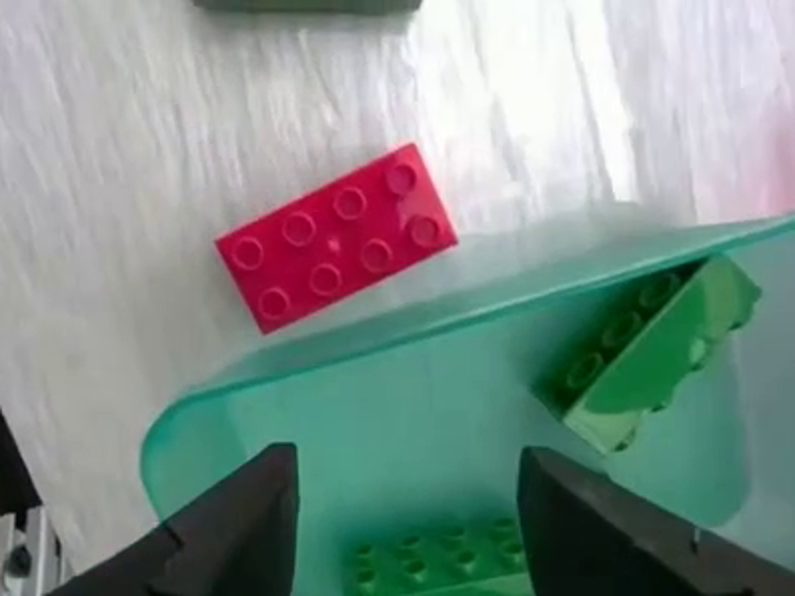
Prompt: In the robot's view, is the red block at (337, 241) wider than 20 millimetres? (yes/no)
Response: Yes

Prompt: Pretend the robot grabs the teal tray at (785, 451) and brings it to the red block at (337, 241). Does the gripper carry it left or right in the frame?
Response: Left

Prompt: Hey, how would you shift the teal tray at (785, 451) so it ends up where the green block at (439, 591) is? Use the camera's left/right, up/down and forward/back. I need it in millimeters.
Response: 117 millimetres to the left, 41 millimetres down and 13 millimetres back

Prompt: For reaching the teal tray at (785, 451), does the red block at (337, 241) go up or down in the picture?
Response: Down

